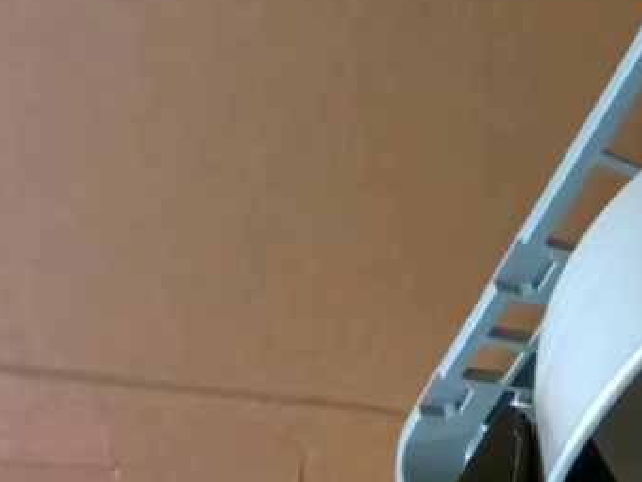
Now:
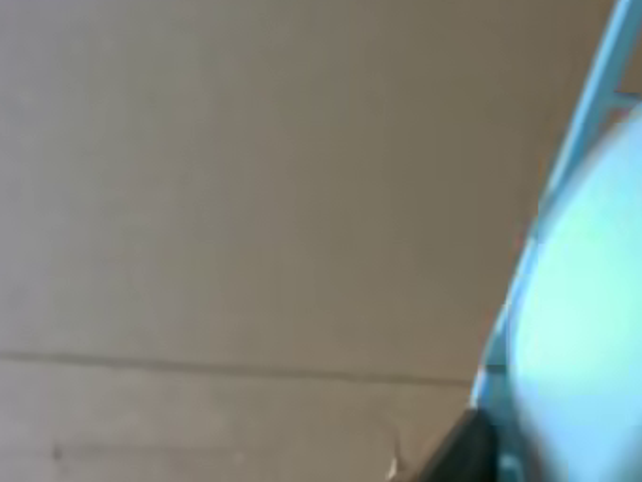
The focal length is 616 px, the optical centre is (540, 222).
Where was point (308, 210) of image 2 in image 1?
[244, 221]
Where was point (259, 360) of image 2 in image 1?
[162, 374]
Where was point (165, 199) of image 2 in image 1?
[78, 192]
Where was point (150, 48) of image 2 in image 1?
[86, 24]
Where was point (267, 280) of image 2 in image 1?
[185, 290]
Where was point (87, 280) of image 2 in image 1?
out of view
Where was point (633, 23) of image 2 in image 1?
[632, 89]
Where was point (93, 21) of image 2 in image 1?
out of view
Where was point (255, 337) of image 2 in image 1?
[162, 349]
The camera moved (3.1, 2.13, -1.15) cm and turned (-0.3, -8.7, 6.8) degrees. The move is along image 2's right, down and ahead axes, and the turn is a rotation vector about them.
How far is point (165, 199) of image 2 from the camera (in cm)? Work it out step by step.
Match in image 1: (78, 192)
Lens distortion: too large to triangulate
Depth by eye ≈ 35.6 cm
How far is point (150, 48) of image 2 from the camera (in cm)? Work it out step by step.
Match in image 1: (86, 24)
Lens distortion: small
Without the rotation = (86, 24) rotated by (0.3, 8.7, -6.8) degrees = (198, 84)
Parallax in x = 198 - 150 = 48 px
Pixels from centre = 198 - 540 = -342 px
Depth = (focal length * move right - pixels from centre * move ahead) / parallax = (616 * 3.1 - (-342) * (-1.15)) / 48 = (1909.6 - 393.3) / 48 = 1516.3 / 48 = 31.6 cm
